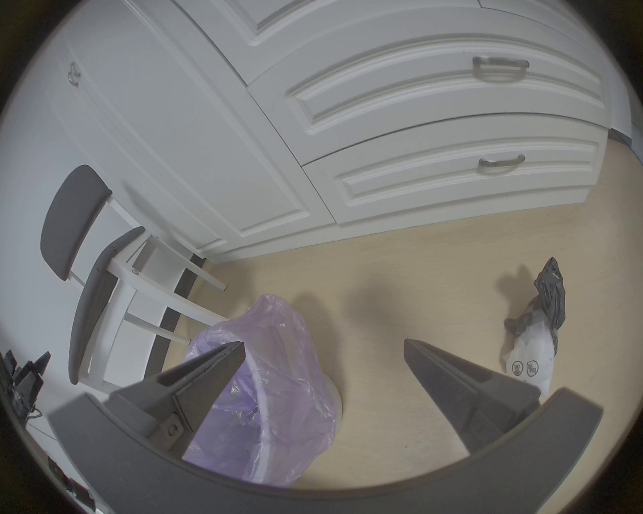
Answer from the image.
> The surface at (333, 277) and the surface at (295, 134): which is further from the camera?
surface at (333, 277)
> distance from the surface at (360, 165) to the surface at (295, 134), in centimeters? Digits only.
13.6
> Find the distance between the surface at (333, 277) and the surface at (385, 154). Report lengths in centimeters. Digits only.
32.3
